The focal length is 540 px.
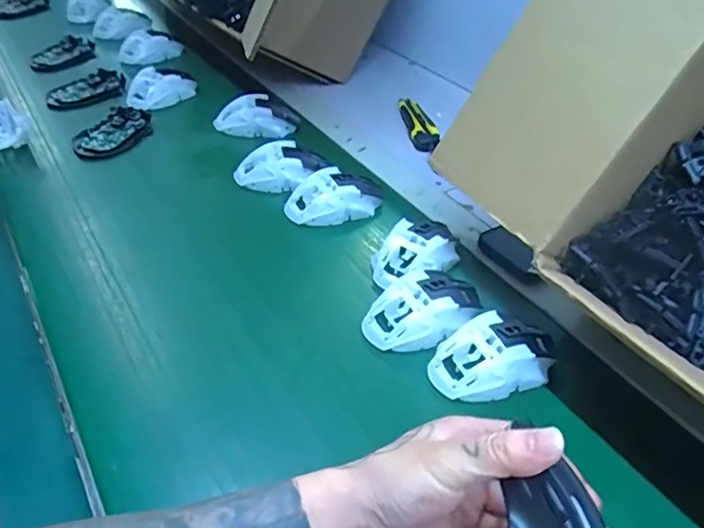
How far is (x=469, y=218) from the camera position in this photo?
627 millimetres

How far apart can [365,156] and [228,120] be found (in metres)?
0.193

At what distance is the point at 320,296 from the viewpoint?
73.2 centimetres

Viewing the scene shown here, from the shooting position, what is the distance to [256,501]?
11.31 inches

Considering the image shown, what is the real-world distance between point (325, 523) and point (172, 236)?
49.8 centimetres

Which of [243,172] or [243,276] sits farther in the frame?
[243,276]

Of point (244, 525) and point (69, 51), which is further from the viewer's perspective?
point (69, 51)

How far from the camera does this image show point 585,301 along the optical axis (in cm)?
37.2

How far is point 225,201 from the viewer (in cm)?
67.4

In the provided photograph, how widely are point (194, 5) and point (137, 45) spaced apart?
0.120 m

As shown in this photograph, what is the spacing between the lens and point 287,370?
0.761 meters

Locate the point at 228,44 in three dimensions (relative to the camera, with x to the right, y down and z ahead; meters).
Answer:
(-0.161, -0.288, 0.703)

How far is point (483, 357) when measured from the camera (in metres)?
0.435

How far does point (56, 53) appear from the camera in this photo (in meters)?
0.876

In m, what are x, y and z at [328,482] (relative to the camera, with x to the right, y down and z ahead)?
(-0.013, 0.118, 0.290)

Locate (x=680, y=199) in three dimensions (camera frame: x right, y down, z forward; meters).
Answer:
(0.236, -0.046, 0.386)

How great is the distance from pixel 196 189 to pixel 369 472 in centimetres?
48.0

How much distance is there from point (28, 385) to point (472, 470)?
0.331 m

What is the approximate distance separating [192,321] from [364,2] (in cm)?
55.7

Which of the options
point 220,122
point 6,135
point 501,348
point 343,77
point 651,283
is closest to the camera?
point 651,283

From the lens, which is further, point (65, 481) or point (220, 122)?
point (220, 122)

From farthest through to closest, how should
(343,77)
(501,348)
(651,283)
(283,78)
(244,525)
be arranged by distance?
(343,77), (283,78), (501,348), (651,283), (244,525)

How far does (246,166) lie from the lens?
637 millimetres
